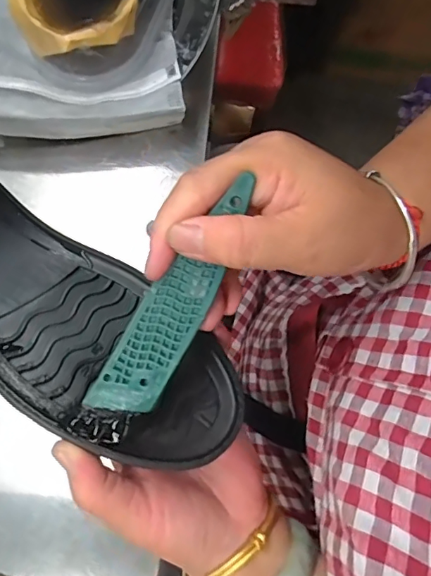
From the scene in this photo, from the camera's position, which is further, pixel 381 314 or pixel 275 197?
pixel 381 314

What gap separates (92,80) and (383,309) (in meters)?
0.28

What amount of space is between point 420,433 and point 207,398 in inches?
4.01

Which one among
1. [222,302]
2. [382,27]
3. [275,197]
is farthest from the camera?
[382,27]

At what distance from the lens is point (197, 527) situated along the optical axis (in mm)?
261

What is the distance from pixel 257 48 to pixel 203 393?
583mm

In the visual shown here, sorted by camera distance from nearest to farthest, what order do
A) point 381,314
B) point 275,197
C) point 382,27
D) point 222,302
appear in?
point 275,197 < point 222,302 < point 381,314 < point 382,27

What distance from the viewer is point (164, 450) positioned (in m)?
0.24

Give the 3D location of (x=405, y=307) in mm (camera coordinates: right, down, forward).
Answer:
(106, 10, 280)

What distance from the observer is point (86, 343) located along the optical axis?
261 millimetres

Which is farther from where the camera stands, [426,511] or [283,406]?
[283,406]

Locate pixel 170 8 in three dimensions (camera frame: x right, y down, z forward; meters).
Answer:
(-0.040, -0.247, 0.409)

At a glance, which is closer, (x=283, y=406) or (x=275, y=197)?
(x=275, y=197)

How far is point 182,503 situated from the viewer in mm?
263

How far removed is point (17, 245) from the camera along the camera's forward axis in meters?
0.28

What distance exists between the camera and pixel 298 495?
1.368ft

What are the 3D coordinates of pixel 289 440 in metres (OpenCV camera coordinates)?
(0.058, 0.118, 0.411)

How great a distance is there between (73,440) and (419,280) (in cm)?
19.8

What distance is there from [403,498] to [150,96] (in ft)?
1.04

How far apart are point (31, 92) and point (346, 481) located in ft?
1.11

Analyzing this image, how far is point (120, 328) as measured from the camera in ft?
0.88

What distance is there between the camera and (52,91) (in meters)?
0.38

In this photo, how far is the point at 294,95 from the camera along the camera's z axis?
1261 millimetres
